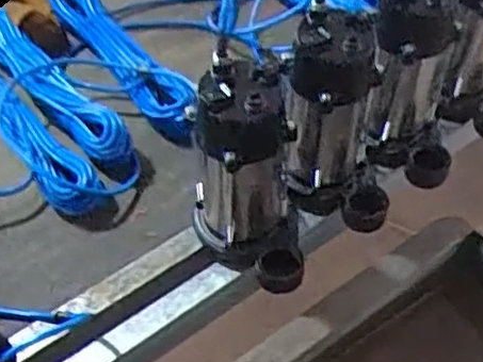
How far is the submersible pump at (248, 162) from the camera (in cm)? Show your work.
Opposite edges: (245, 58), (266, 291)
Real span ≈ 25.6 cm
Span in the image = √((266 − 245)² + (291 − 58)²) = 234 px
Focal length ≈ 710 px
Depth = focal length × real span ÷ span in the image = 710 × 25.6 ÷ 234 = 77.7 cm
